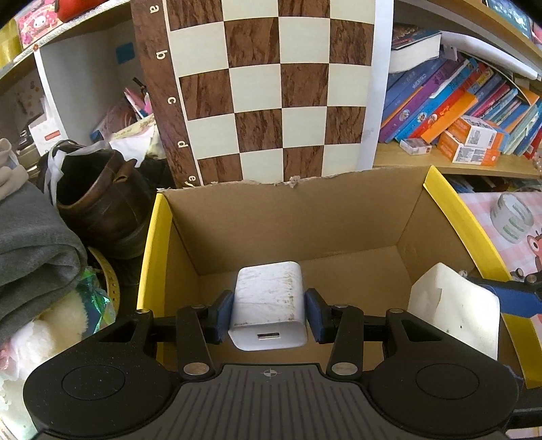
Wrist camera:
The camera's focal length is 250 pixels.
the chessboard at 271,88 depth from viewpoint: 13.9 centimetres
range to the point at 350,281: 25.5 centimetres
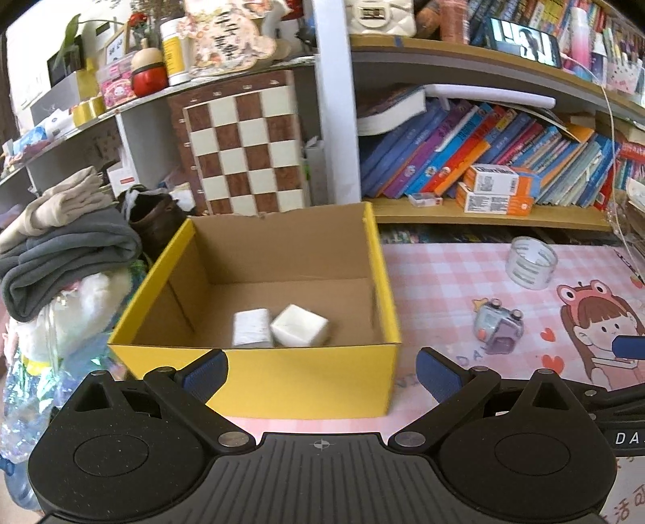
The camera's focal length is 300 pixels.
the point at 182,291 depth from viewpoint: 34.2 centimetres
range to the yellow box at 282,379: 22.0 centimetres
